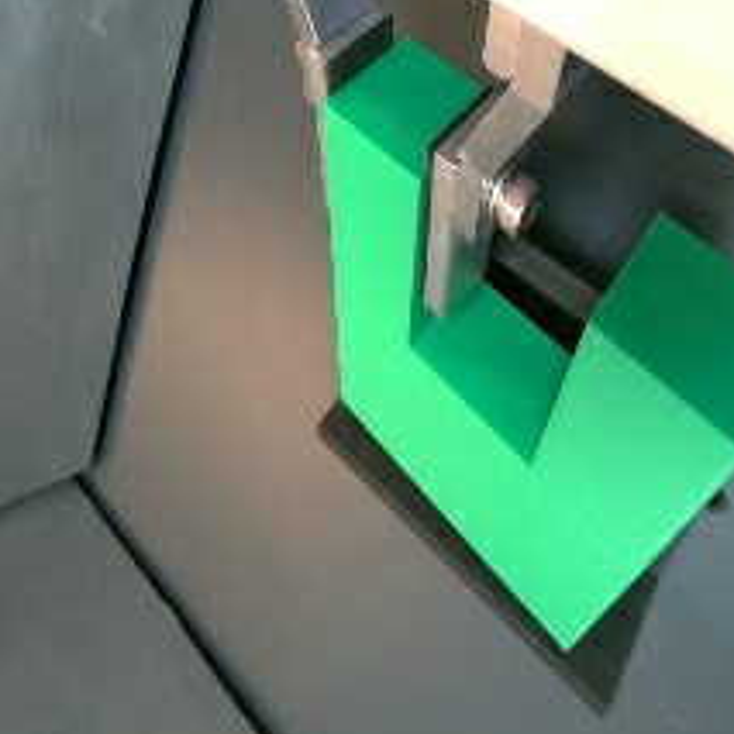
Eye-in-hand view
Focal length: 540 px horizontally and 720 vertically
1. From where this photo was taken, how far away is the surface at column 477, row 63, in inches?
About 7.8 in.
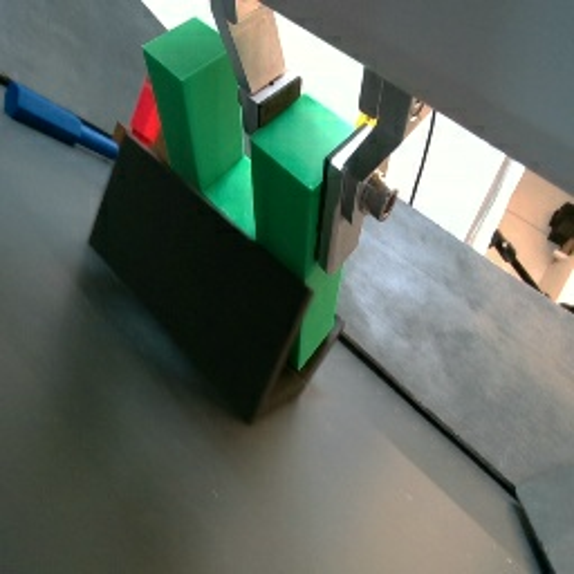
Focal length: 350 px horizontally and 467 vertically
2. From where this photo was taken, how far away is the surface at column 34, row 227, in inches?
About 6.5 in.
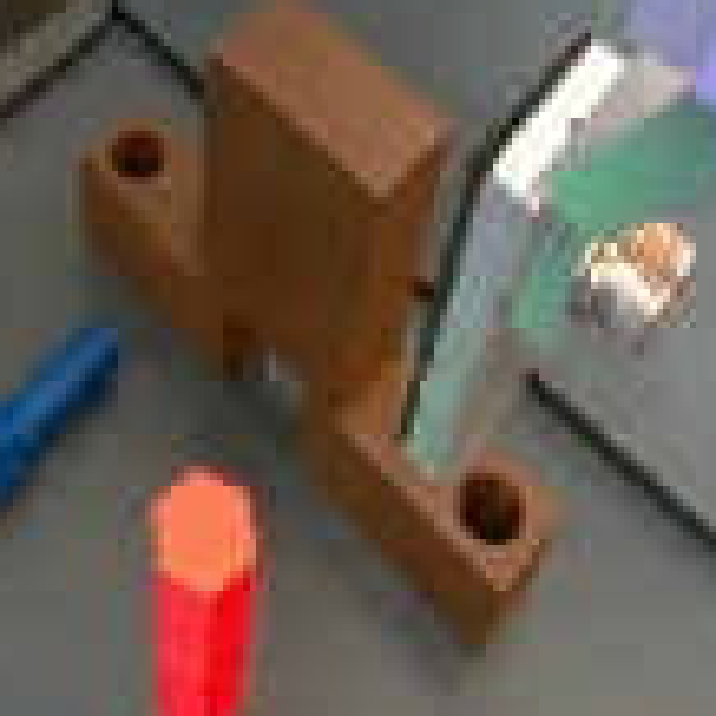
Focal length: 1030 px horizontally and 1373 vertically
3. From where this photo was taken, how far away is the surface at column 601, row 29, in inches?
About 14.2 in.
